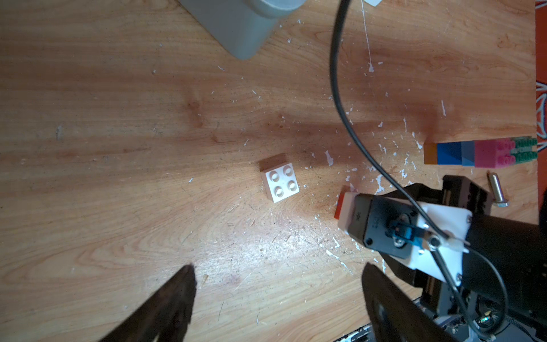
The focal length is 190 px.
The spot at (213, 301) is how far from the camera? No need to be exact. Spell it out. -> One hundred ninety-nine millimetres
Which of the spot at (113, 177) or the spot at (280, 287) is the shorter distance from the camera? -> The spot at (113, 177)
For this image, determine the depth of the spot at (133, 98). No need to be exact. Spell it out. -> One hundred seventy-two millimetres
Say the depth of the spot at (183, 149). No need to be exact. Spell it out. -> One hundred eighty-seven millimetres
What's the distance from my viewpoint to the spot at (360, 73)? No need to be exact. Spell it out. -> Two hundred sixty-eight millimetres
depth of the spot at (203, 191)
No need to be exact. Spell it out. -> One hundred ninety-five millimetres
